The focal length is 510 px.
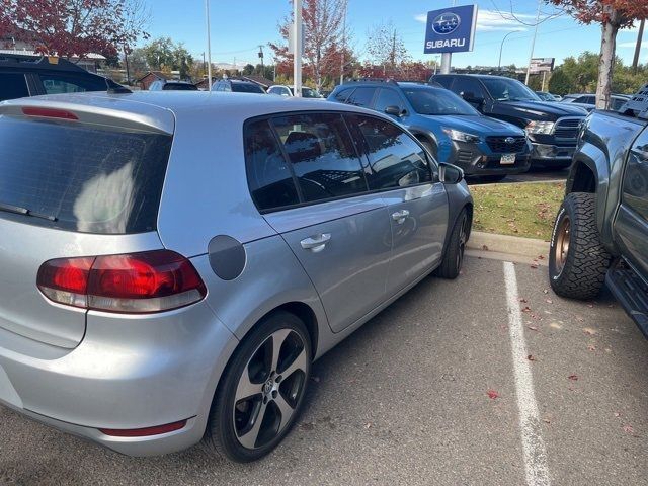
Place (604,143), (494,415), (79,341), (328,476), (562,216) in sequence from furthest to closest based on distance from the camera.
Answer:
1. (562,216)
2. (604,143)
3. (494,415)
4. (328,476)
5. (79,341)

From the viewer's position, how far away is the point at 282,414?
2500 millimetres

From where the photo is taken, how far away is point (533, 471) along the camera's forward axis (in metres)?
2.42

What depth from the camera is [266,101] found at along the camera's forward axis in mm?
2654

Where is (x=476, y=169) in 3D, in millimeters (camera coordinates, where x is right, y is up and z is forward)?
(2409, 1160, 7988)

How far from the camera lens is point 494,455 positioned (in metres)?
2.50

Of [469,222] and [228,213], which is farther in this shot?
[469,222]

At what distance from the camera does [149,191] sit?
6.24 feet

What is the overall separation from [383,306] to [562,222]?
217 cm

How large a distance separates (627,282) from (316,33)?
80.9ft

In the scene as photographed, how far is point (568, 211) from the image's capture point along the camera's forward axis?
14.3ft

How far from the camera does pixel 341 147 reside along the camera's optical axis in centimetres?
304

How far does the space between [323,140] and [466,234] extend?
2.59 meters

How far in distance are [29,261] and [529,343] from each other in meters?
3.16

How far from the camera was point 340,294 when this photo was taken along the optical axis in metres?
2.81

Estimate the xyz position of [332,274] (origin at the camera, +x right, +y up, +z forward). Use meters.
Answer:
(0.05, -0.17, 2.67)

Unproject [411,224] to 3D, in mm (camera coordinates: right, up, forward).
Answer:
(613, 131, 3539)

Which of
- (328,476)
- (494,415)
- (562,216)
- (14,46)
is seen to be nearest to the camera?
(328,476)

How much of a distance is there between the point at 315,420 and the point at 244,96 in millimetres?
1802

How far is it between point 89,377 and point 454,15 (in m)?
18.7

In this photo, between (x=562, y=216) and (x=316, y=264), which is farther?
(x=562, y=216)

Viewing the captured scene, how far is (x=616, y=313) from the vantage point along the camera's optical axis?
4.10 m

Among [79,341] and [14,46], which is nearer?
[79,341]
